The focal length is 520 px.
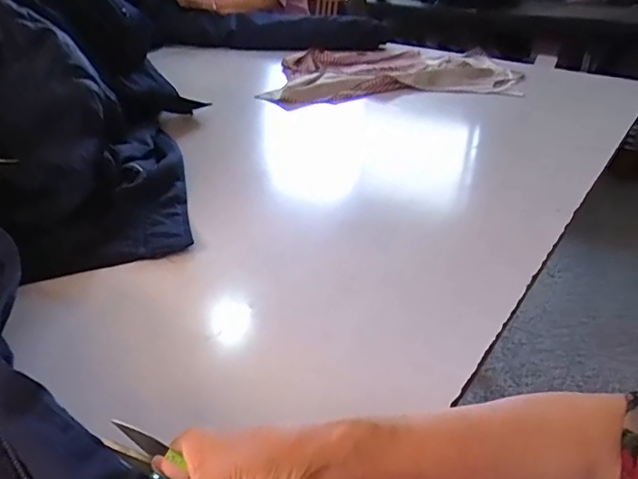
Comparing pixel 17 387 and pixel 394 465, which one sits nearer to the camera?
pixel 394 465

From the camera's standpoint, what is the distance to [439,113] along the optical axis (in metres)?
1.494

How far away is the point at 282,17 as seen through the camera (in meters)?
1.648

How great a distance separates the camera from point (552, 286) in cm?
193.6

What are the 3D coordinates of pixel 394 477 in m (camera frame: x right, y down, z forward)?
(0.046, 0.144, 0.312)

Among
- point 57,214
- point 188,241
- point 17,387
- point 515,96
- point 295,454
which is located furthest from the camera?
point 515,96

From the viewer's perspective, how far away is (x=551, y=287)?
1926 mm

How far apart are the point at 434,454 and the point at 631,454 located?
127 millimetres

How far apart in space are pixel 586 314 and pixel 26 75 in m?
1.800

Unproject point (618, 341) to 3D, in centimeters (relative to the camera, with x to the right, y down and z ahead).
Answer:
(97.4, 33.2, 167.6)

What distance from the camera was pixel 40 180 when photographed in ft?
1.947

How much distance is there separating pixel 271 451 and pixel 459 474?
0.122 metres

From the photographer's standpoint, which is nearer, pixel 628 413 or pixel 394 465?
pixel 394 465

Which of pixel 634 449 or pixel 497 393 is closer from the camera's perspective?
pixel 634 449

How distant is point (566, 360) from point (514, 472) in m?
1.427

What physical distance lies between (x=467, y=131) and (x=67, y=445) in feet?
5.149

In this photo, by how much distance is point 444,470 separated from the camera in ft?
1.046

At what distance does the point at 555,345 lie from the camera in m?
1.635

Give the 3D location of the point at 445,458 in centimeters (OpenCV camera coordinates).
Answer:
(7.8, 13.5, 31.9)

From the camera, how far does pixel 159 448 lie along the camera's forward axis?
0.981ft

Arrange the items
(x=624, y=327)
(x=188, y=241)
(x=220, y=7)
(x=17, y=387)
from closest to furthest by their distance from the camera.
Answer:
(x=17, y=387) < (x=188, y=241) < (x=624, y=327) < (x=220, y=7)

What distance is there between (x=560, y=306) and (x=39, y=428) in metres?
1.856

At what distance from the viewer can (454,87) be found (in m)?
1.319
